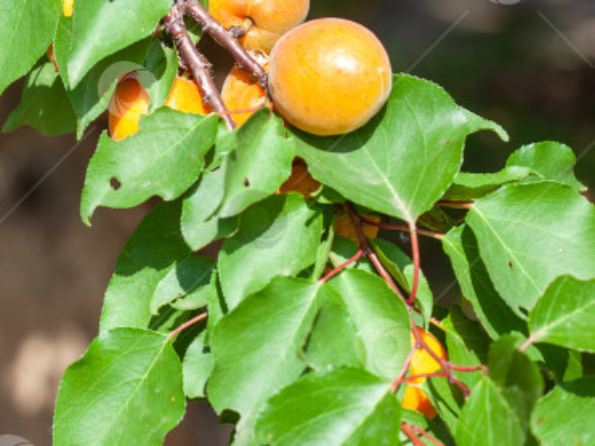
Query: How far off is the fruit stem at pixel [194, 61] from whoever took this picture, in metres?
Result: 0.526
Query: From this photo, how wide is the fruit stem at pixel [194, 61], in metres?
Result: 0.006
